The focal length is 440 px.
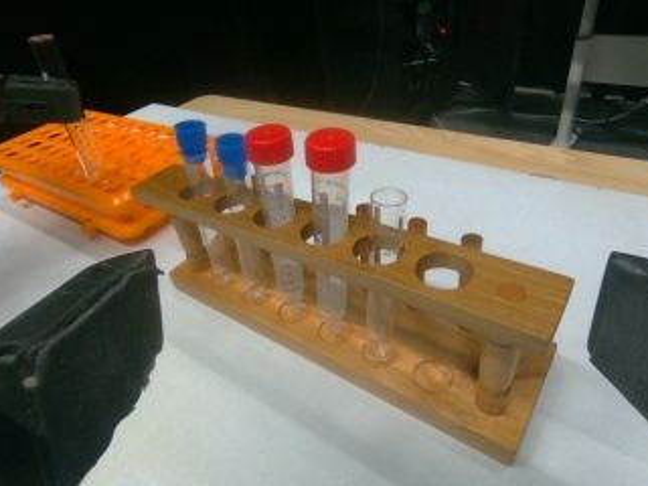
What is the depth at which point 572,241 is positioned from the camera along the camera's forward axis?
0.302 meters

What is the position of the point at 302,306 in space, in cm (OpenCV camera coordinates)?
(-1.3, 3.8, 26.6)

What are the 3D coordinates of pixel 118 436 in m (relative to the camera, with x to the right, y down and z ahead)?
(-0.108, 0.102, 0.232)

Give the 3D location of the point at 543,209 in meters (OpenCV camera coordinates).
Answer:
(0.169, -0.026, 0.335)

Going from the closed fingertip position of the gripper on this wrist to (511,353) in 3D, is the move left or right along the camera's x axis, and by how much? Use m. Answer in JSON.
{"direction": "right", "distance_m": 0.063}

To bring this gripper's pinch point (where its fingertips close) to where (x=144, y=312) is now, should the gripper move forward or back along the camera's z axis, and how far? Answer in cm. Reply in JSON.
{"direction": "back", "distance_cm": 3.3}

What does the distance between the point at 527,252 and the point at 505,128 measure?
1.699 meters

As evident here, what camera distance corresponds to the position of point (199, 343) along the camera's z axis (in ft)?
0.905

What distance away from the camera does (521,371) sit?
21.2 cm

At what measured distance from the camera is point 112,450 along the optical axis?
0.740ft

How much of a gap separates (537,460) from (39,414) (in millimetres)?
204

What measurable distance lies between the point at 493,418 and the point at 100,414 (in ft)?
0.583

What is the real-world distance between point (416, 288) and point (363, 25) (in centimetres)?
147.7

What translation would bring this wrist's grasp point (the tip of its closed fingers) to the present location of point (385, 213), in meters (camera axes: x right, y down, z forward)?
(0.015, -0.018, 0.064)

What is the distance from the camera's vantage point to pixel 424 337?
0.238 meters

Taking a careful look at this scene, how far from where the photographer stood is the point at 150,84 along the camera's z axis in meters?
1.423

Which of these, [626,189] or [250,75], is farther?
[250,75]

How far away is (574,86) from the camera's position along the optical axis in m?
1.452

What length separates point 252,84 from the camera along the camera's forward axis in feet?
5.365

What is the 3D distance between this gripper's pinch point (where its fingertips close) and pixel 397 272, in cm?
6.8

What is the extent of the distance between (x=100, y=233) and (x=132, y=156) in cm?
7.5

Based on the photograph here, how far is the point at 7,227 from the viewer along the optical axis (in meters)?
0.422

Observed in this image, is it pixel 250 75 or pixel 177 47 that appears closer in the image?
pixel 177 47

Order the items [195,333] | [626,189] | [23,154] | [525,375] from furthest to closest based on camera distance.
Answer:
[23,154], [626,189], [195,333], [525,375]

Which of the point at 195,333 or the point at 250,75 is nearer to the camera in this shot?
the point at 195,333

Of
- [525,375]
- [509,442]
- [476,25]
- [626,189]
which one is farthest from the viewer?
[476,25]

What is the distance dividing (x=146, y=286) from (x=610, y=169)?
1.456 feet
